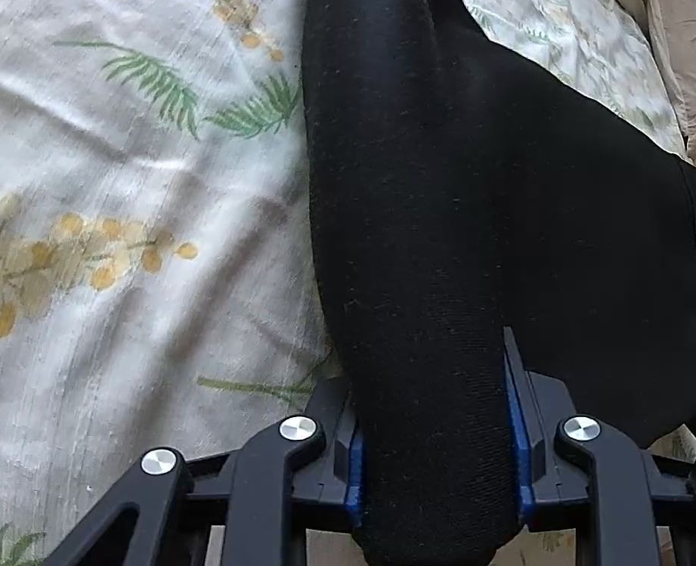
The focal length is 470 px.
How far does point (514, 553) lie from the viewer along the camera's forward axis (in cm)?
17.8

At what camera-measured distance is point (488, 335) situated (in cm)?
10.0

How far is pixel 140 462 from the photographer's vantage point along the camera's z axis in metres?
0.07

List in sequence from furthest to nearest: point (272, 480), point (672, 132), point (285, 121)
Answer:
point (672, 132) > point (285, 121) > point (272, 480)

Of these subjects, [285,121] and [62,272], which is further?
[285,121]

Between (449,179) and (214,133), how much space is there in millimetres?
83

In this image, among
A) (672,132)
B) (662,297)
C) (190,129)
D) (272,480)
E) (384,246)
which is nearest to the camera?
(272,480)

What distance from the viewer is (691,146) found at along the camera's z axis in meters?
0.53

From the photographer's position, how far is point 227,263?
140 mm

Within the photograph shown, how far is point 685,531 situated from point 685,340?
199 millimetres

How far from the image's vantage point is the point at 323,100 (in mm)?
124

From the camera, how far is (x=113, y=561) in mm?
58

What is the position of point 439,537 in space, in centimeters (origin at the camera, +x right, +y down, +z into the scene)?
(1.6, 5.2, 8.2)

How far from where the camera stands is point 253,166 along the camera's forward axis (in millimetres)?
154

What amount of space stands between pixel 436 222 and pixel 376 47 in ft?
0.18

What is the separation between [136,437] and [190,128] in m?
0.10

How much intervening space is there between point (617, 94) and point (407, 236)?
48.6 cm

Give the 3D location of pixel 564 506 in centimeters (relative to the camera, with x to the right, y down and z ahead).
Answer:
(3.3, 3.8, 6.4)

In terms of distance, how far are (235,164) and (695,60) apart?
78.8 centimetres

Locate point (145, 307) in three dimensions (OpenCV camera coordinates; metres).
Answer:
(-0.057, 0.008, 0.122)

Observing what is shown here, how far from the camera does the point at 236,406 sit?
5.23 inches

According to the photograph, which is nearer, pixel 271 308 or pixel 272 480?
pixel 272 480
